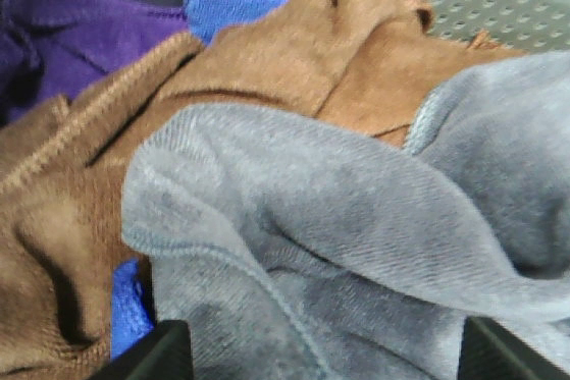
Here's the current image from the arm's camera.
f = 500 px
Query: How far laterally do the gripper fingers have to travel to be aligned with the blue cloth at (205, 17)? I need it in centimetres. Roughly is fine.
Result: 5 cm to the left
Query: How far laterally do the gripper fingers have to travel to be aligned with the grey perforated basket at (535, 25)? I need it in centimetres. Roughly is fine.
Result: 10 cm to the right
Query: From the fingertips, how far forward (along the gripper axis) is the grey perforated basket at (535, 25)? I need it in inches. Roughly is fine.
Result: 6 in
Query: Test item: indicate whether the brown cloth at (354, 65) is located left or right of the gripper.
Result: right
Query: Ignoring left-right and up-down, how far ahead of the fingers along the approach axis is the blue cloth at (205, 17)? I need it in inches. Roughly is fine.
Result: 5 in
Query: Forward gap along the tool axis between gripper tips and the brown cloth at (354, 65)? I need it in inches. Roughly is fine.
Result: 4 in
